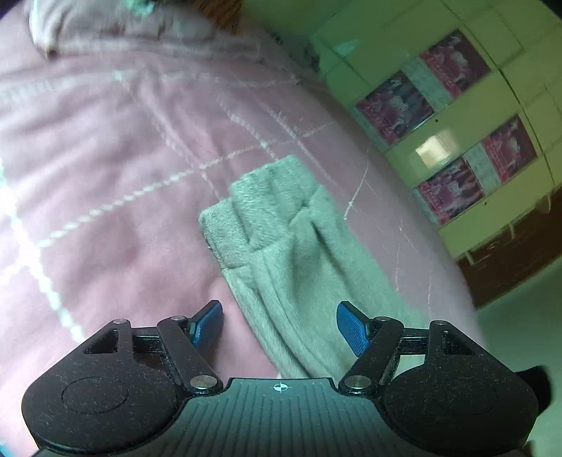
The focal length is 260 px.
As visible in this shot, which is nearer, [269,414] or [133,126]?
[269,414]

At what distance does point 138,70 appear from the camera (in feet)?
0.825

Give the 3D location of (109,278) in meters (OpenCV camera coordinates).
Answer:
(-0.104, 0.023, 0.133)

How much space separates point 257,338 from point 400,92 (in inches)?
70.08

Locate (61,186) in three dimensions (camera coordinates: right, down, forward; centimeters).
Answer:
(-15.3, -3.8, 13.2)

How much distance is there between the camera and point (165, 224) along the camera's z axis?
0.184 metres

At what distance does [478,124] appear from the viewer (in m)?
1.285

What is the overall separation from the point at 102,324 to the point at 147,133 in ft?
0.610

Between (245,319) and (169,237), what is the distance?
8.0 cm

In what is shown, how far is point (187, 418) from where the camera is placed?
1.82 inches

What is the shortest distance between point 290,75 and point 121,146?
2.297 ft

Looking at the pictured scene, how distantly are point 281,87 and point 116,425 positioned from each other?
705 mm

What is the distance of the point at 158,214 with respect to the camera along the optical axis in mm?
184

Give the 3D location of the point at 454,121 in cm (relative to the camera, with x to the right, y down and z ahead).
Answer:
(115.7, -79.6, 135.0)

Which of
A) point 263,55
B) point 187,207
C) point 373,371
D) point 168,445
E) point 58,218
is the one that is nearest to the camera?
point 168,445

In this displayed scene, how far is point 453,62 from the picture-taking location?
114.0cm

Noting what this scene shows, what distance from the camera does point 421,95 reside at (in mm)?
1349

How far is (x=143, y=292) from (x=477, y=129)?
1.996 metres

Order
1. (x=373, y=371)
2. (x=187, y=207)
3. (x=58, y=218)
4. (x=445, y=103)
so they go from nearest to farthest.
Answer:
(x=373, y=371) → (x=58, y=218) → (x=187, y=207) → (x=445, y=103)

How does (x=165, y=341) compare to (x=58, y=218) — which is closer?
(x=165, y=341)

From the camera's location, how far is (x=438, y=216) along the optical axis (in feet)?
5.619

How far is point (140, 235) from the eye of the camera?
16.4cm

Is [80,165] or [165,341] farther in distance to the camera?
[80,165]
